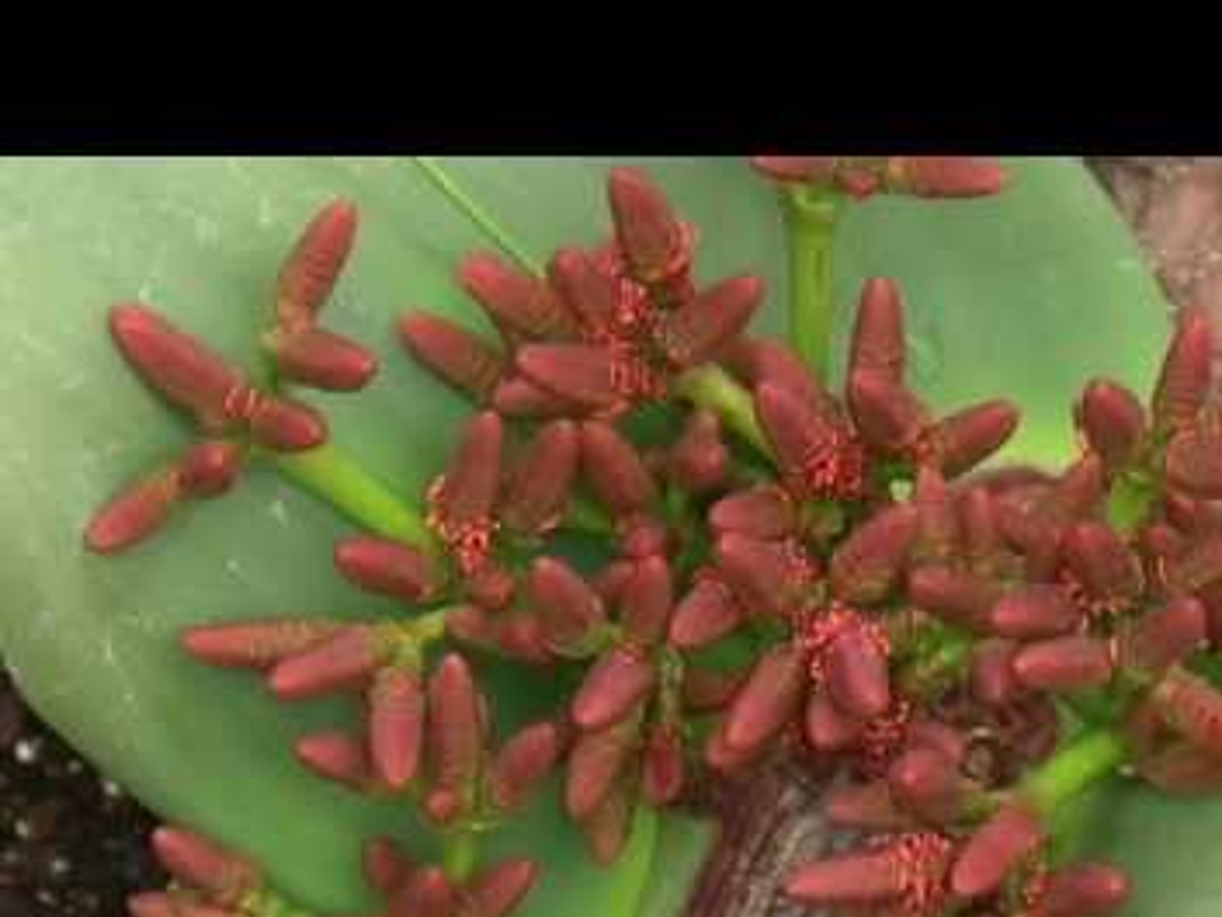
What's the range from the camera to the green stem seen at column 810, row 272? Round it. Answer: 87 centimeters
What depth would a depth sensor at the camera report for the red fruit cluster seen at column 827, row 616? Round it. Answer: 82 centimeters
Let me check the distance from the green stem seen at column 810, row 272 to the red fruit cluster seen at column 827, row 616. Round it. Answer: 9 centimeters
